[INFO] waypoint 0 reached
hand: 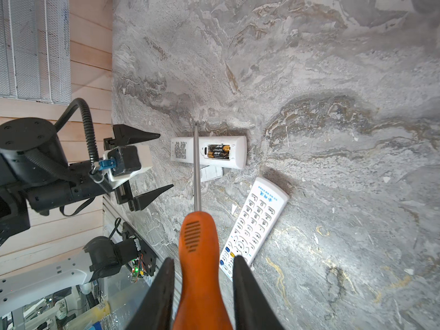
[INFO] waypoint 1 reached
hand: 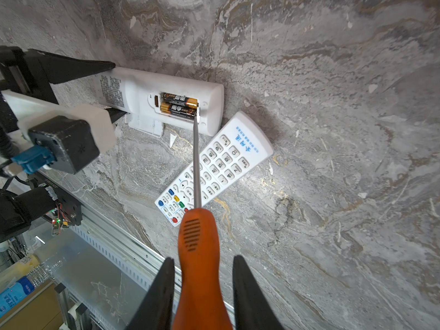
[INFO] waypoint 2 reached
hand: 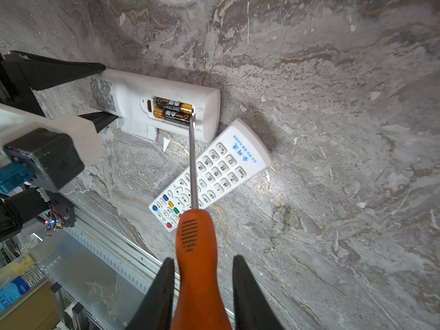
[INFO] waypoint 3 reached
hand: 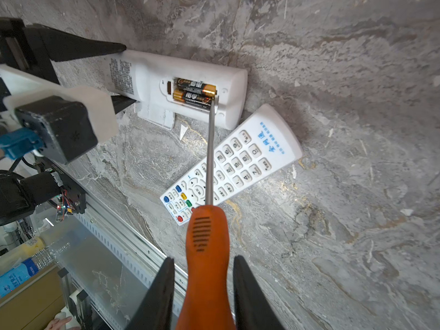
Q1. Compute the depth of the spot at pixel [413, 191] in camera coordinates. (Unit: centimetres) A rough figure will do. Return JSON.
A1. {"estimate_cm": 15}

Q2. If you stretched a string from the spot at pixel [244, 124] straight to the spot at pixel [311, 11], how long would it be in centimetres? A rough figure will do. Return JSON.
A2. {"estimate_cm": 8}

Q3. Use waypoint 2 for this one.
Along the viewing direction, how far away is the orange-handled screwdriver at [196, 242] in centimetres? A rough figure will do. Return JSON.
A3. {"estimate_cm": 8}

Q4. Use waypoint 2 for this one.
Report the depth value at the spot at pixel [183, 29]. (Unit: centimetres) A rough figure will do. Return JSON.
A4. {"estimate_cm": 17}

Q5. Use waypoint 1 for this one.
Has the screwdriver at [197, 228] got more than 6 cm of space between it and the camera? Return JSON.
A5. {"estimate": true}

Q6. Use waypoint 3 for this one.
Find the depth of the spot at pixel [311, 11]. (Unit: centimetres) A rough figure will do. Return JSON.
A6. {"estimate_cm": 13}

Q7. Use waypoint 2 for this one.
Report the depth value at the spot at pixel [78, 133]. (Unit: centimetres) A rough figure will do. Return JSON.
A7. {"estimate_cm": 12}

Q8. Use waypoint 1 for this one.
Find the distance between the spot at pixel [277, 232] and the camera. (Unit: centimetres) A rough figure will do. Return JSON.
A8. {"estimate_cm": 23}

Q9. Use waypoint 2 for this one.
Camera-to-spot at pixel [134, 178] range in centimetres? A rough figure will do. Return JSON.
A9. {"estimate_cm": 27}

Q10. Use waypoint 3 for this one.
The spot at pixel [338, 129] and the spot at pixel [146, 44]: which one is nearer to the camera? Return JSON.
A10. {"estimate": "spot at pixel [338, 129]"}

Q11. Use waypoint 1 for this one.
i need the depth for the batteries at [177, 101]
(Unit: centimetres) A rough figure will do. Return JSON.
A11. {"estimate_cm": 19}

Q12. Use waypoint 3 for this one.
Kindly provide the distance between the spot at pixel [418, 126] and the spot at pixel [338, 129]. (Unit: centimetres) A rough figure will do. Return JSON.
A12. {"estimate_cm": 4}

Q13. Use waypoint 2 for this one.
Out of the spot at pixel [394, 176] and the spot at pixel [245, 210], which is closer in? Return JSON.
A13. {"estimate": "spot at pixel [394, 176]"}

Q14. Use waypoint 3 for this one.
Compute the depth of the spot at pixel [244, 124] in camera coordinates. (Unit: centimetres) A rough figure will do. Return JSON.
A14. {"estimate_cm": 16}

